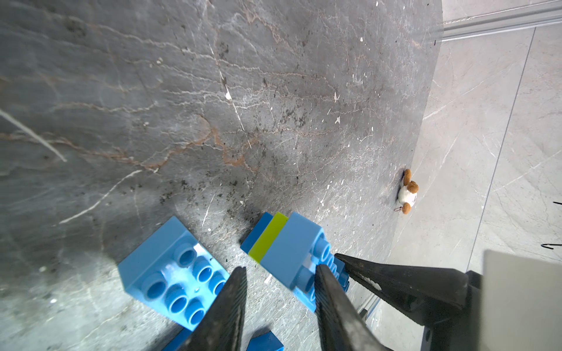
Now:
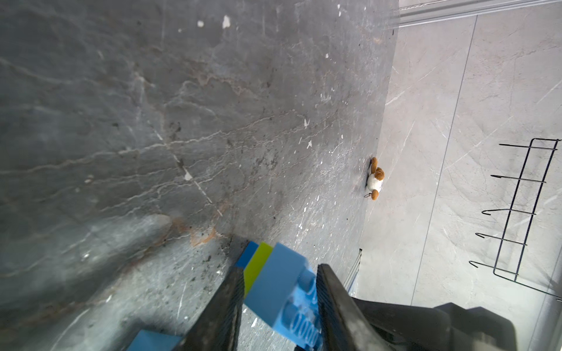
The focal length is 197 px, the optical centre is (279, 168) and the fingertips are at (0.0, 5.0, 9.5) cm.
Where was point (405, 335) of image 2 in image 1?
[421, 290]
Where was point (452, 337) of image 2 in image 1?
[469, 293]
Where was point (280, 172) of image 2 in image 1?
[307, 134]
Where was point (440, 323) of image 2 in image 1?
[457, 279]
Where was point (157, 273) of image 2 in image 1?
[193, 171]
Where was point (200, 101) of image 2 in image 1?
[246, 34]
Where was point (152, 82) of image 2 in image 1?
[212, 4]
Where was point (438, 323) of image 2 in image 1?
[455, 279]
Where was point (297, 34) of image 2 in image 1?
[334, 8]
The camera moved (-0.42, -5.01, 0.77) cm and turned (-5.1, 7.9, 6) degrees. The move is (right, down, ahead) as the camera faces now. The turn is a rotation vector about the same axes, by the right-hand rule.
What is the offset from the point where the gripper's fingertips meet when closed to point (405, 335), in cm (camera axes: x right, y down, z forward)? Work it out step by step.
Match in image 1: (421, 290)
Lens distortion: small
With the camera's turn undone = (421, 290) rotated by (5.1, -7.9, -6) degrees = (388, 246)
Parallax in y = 246 - 335 = -89 px
Pixels from centre = 246 - 168 = 78 px
Depth = (focal length × move down - pixels from centre × move ahead) / parallax = (197 × (-5.01) - 78 × 0.77) / (-89) = (-986.97 - 60.06) / (-89) = -1047.03 / (-89) = 11.8 cm
Right of the camera ≈ 7.5 cm
Down from the camera ≈ 9.4 cm
From the fingertips = (right, down, depth) - fingertips = (7.5, 9.4, 11.8) - (0.0, 5.0, 9.5) = (7.5, 4.4, 2.3) cm
Is that point where the fingertips would close? no
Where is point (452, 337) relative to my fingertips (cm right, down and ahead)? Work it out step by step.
Match in image 1: (469, 293)
Lens distortion: small
With the camera's turn undone = (469, 293) rotated by (5.1, -7.9, -6) degrees = (425, 242)
Parallax in y = 242 - 337 = -95 px
Pixels from centre = 242 - 168 = 74 px
Depth = (focal length × move down - pixels from centre × move ahead) / parallax = (197 × (-5.01) - 74 × 0.77) / (-95) = (-986.97 - 56.98) / (-95) = -1043.95 / (-95) = 11.0 cm
Right of the camera ≈ 9.7 cm
Down from the camera ≈ 8.9 cm
From the fingertips = (right, down, depth) - fingertips = (9.7, 8.9, 11.0) - (0.0, 5.0, 9.5) = (9.7, 3.9, 1.5) cm
Is that point where the fingertips would close? no
